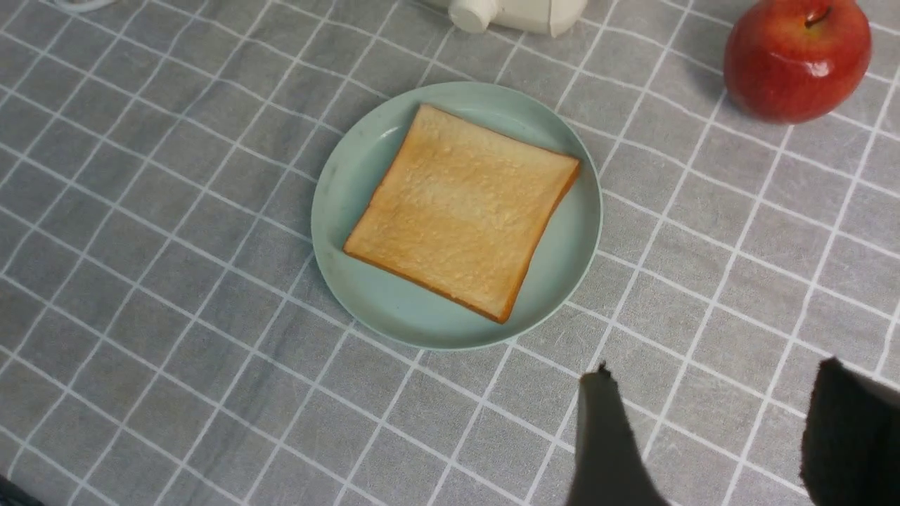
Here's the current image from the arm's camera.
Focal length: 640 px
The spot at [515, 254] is 0.9 inches above the table.
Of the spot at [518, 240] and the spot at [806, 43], the spot at [518, 240] is lower.
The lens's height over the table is 15.4 inches.
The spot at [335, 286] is 0.7 inches above the table.
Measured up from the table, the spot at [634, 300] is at 0.0 inches.
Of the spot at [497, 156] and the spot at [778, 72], the spot at [778, 72] is higher.
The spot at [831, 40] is 2.7 inches above the table.
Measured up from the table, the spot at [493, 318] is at 0.7 inches.
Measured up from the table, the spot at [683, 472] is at 0.0 inches.
